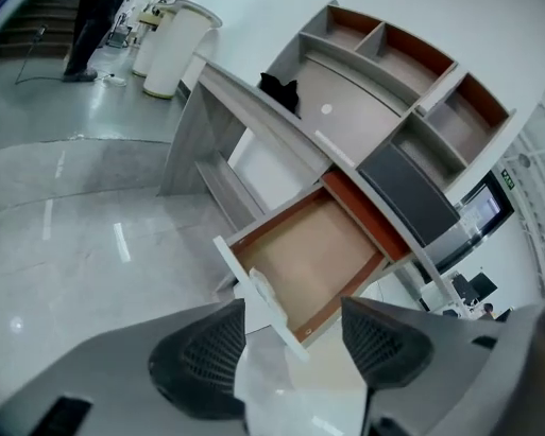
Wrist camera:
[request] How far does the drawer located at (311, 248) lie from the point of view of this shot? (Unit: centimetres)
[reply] It's roughly 30.7 cm from the lens.
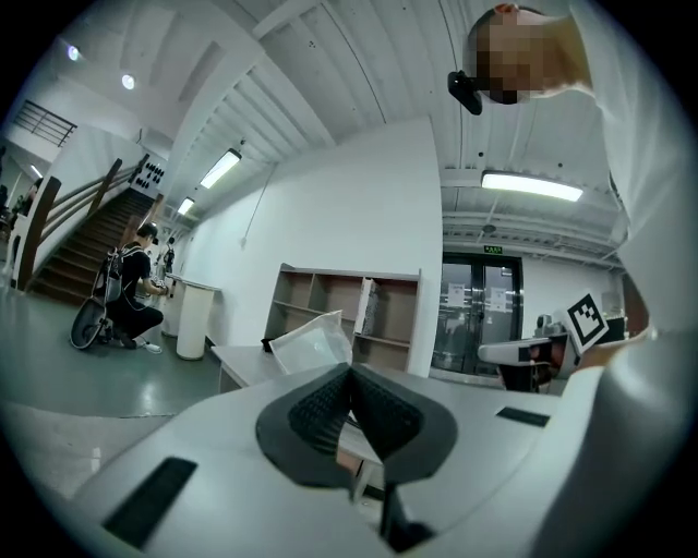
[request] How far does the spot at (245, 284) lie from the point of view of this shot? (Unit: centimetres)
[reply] It's roughly 153.2 cm from the lens.
